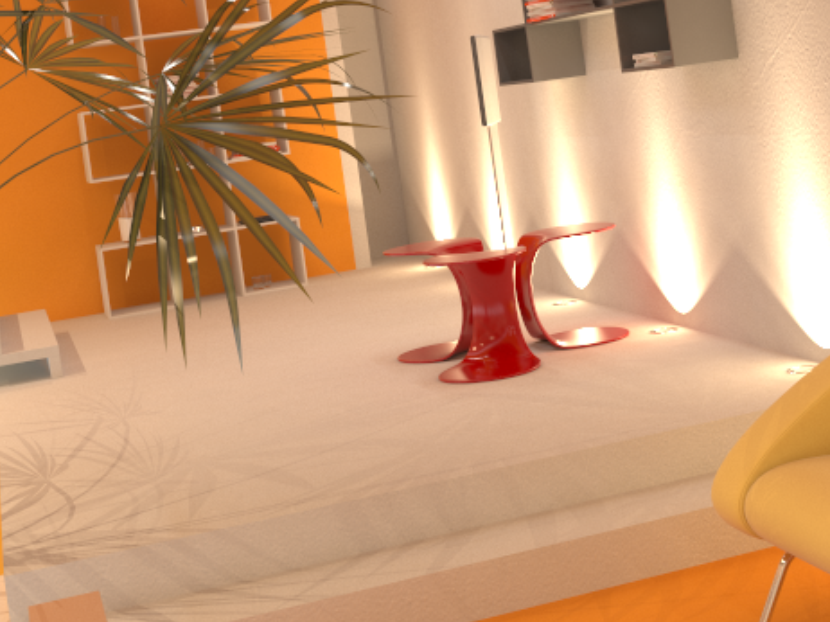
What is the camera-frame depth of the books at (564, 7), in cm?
684.5
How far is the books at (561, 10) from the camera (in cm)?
685.4
